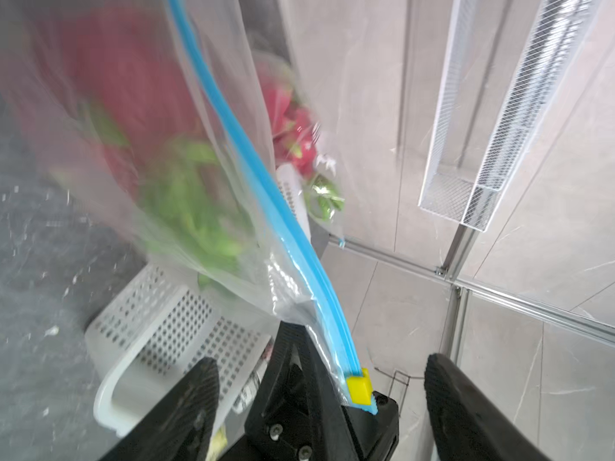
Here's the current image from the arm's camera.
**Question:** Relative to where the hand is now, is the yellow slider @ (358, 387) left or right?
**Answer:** right

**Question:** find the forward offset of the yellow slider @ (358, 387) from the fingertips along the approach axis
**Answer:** 2.3cm

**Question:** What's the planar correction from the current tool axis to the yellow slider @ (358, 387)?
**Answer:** 1.6cm right; 4.1cm down

